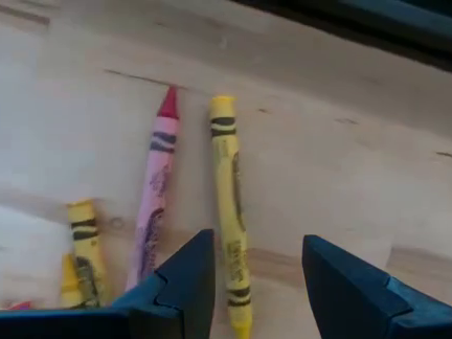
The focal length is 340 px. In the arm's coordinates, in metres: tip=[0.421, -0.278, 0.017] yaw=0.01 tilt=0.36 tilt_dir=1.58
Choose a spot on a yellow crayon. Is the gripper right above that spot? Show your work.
Yellow crayon: pixel (229, 209)
Spot straight below the gripper: (263, 237)
Offset right in the image ≈ -0.013 m
Offset up in the image ≈ 0.011 m
Image right, in the arm's axes = (cos(yaw), sin(yaw)) = (cos(0.01), sin(0.01)) = (1.000, 0.010)
Image up, in the arm's axes = (-sin(yaw), cos(yaw)) = (-0.010, 1.000)
Move = offset right × image right + offset up × image up = -0.013 × (1.000, 0.010) + 0.011 × (-0.010, 1.000) = (-0.013, 0.011) m
Target = tip + move = (0.421, -0.278) + (-0.013, 0.011) = (0.408, -0.267) m
Length of the move = √((-0.013)² + 0.011²) = 0.017 m
Lined up (within 0.02 m)? 0.017 < 0.02, so yes
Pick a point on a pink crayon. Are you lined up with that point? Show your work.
Pink crayon: pixel (156, 179)
Spot straight below the gripper: (263, 237)
Offset right in the image ≈ -0.039 m
Offset up in the image ≈ 0.022 m
Image right, in the arm's axes = (cos(yaw), sin(yaw)) = (cos(0.01), sin(0.01)) = (1.000, 0.010)
Image up, in the arm's axes = (-sin(yaw), cos(yaw)) = (-0.010, 1.000)
Move = offset right × image right + offset up × image up = -0.039 × (1.000, 0.010) + 0.022 × (-0.010, 1.000) = (-0.039, 0.022) m
Target = tip + move = (0.421, -0.278) + (-0.039, 0.022) = (0.382, -0.256) m
Length of the move = √((-0.039)² + 0.022²) = 0.045 m
Lined up (within 0.02 m)? 0.045 ≥ 0.02, so no
